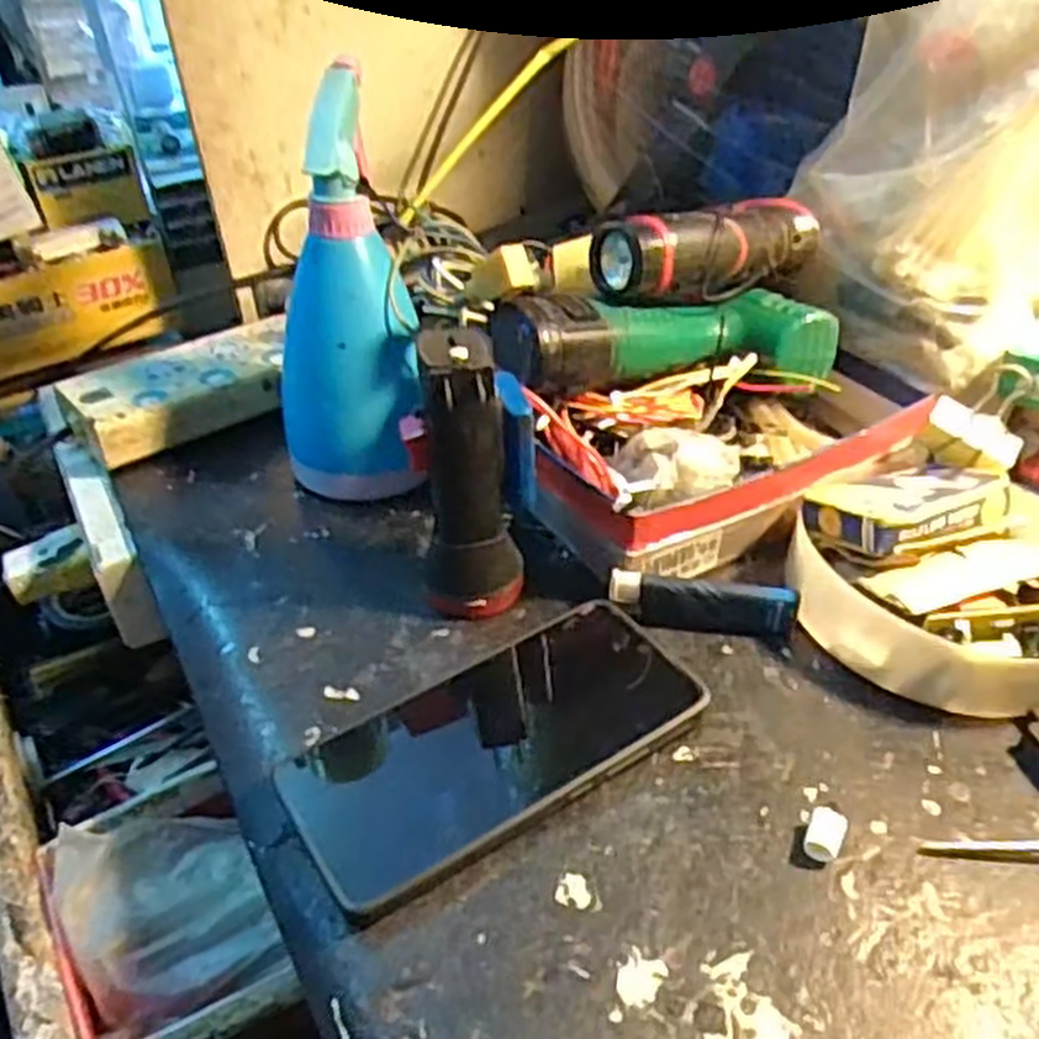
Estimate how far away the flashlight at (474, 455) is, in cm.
41.1
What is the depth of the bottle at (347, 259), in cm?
48.4
